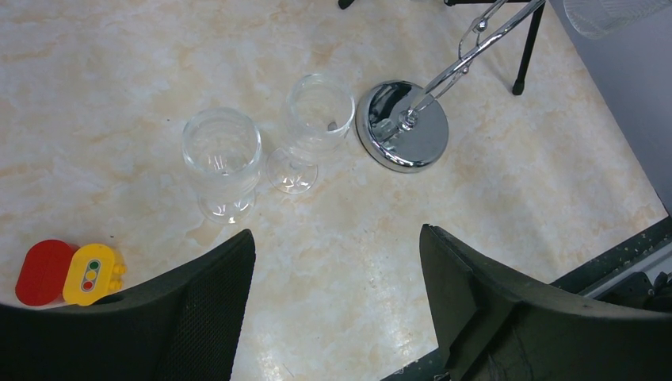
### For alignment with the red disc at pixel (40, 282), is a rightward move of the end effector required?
No.

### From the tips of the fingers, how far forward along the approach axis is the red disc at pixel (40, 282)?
2.4 in ahead.

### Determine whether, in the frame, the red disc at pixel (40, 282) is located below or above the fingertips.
The red disc at pixel (40, 282) appears below the fingertips in the frame.

